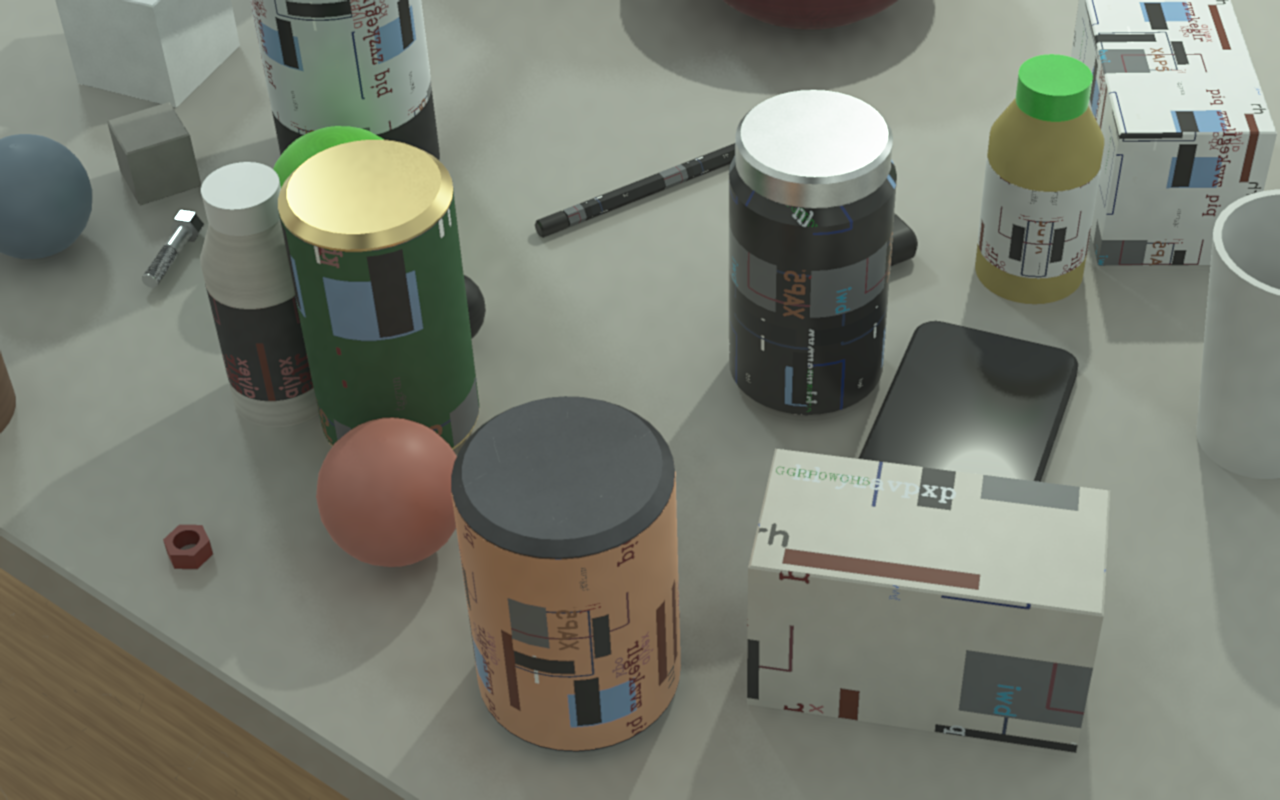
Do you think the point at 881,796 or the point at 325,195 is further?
the point at 325,195

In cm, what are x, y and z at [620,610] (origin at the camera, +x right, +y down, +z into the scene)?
(-0.6, 6.9, 64.6)

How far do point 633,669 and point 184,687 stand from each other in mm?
194

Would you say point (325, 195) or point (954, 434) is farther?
point (954, 434)

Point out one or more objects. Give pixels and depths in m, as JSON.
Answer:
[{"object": "ball", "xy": [388, 492], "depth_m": 0.724}, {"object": "block", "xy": [154, 153], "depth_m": 0.920}]

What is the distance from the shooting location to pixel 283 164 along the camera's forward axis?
2.812ft

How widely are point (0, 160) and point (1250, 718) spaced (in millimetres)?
573

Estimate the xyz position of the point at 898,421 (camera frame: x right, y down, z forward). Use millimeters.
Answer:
(105, 9, 801)

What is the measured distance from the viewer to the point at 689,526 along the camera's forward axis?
77.3 centimetres

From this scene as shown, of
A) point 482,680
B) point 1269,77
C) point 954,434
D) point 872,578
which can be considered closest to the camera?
point 872,578

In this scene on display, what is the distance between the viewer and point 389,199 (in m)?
0.73

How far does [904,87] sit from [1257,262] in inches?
10.36

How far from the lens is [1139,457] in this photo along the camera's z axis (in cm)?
79.3

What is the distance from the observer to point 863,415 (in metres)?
0.82

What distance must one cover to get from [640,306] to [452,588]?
0.18 meters

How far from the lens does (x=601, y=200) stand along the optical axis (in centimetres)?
91.3

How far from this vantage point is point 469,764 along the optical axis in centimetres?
69.4

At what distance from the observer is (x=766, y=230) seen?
0.75m
